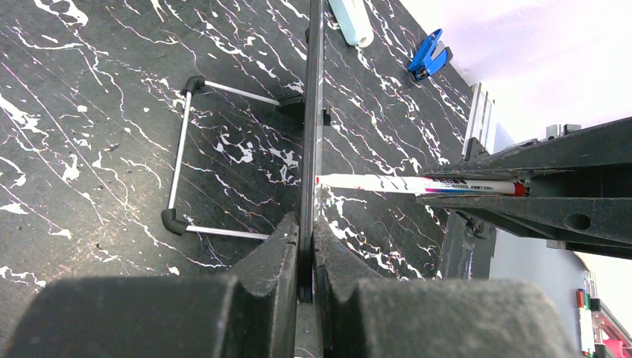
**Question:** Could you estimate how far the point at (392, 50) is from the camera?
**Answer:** 22.7 inches

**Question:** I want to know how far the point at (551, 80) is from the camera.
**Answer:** 27.0 inches

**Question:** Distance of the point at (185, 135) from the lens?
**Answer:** 12.0 inches

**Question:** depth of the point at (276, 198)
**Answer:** 13.6 inches

